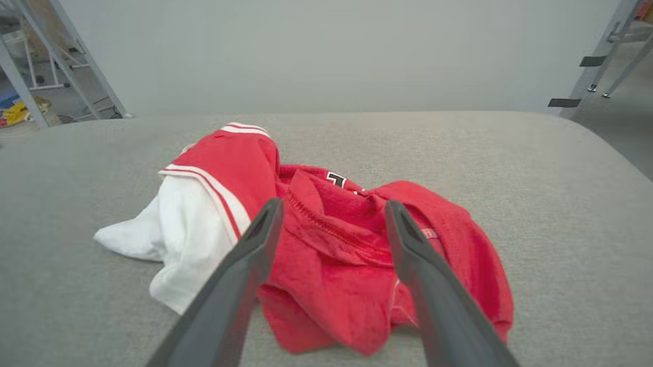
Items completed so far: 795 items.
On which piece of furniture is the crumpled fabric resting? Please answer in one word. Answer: Table
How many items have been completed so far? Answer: A total of 795 items have been completed so far.
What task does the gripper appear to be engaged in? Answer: Handling or folding clothing
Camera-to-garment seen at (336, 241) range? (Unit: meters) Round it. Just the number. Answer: 0.17
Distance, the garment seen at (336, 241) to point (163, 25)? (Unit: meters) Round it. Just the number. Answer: 0.66
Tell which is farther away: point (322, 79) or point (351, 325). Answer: point (322, 79)
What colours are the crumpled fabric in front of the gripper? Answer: Mainly red and white
